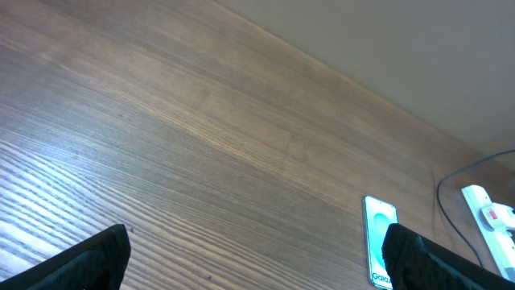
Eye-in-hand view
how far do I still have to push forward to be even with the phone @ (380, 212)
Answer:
28.4 centimetres
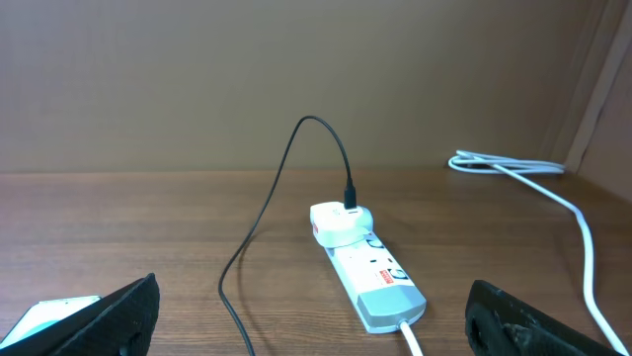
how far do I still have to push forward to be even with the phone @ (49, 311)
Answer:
15.4 centimetres
